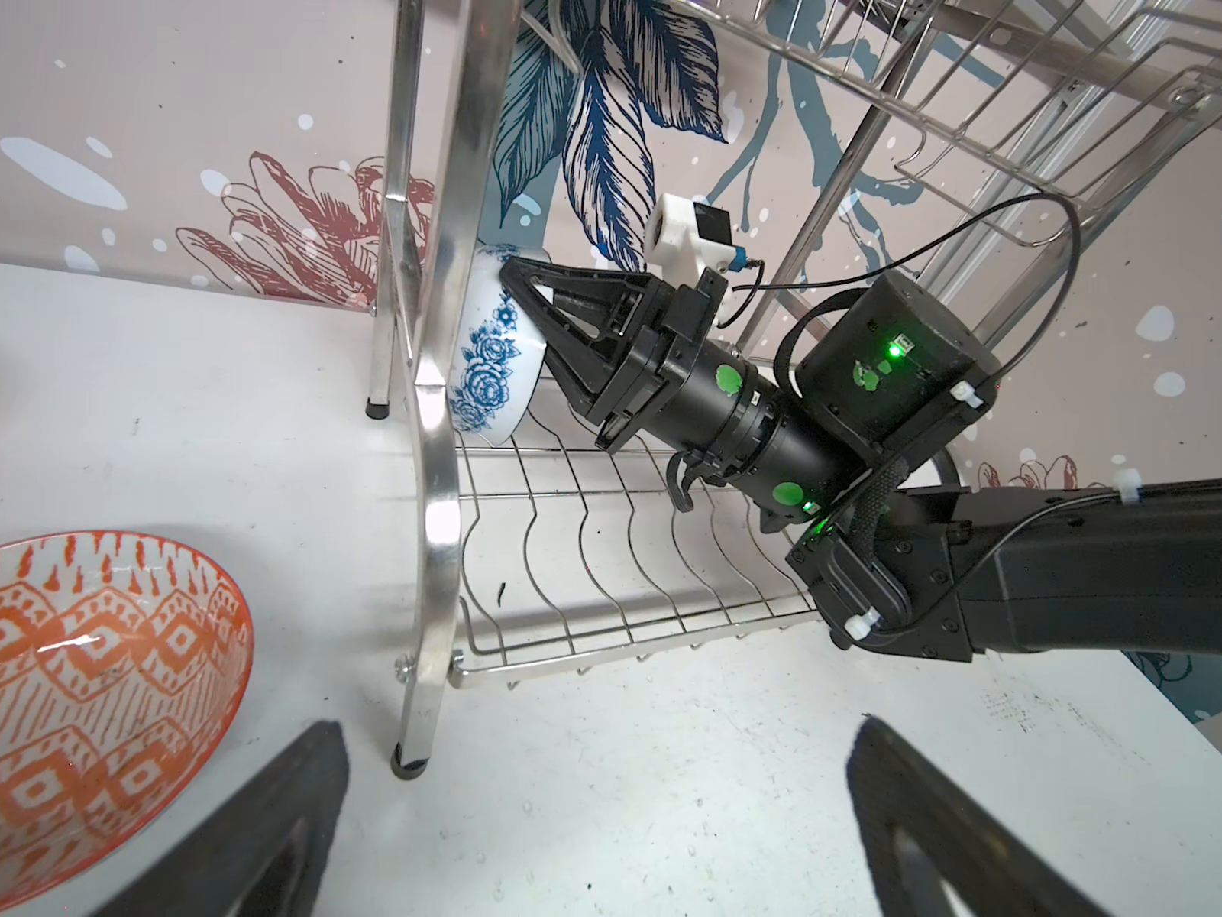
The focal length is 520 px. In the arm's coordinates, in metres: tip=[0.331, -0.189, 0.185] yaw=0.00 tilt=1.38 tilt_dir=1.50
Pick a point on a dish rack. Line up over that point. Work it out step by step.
Dish rack: at (434, 491)
Spot straight below the gripper: below the image
Gap right in the image ~ -0.041 m
Gap up in the image ~ 0.078 m
Image right, in the arm's axes = (cos(yaw), sin(yaw)) = (cos(0.00), sin(0.00)) = (1.000, 0.000)
Image up, in the arm's axes = (-sin(yaw), cos(yaw)) = (0.000, 1.000)
Move = gap right * image right + gap up * image up = -0.041 * (1.000, 0.000) + 0.078 * (0.000, 1.000) = (-0.041, 0.078) m
New position = tip + move = (0.331, -0.189) + (-0.041, 0.078) = (0.290, -0.111) m
Distance to move = sqrt((-0.041)**2 + 0.078**2) = 0.088 m
Lined up before the move (within 0.02 m)? 0.088 >= 0.02, so no
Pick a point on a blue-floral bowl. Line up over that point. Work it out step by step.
Blue-floral bowl: at (490, 373)
Spot straight below the gripper: below the image
Gap right in the image ~ -0.033 m
Gap up in the image ~ 0.192 m
Image right, in the arm's axes = (cos(yaw), sin(yaw)) = (cos(0.00), sin(0.00)) = (1.000, 0.000)
Image up, in the arm's axes = (-sin(yaw), cos(yaw)) = (0.000, 1.000)
Move = gap right * image right + gap up * image up = -0.033 * (1.000, 0.000) + 0.192 * (0.000, 1.000) = (-0.033, 0.192) m
New position = tip + move = (0.331, -0.189) + (-0.033, 0.192) = (0.298, 0.003) m
Distance to move = sqrt((-0.033)**2 + 0.192**2) = 0.195 m
Lined up before the move (within 0.02 m)? 0.195 >= 0.02, so no
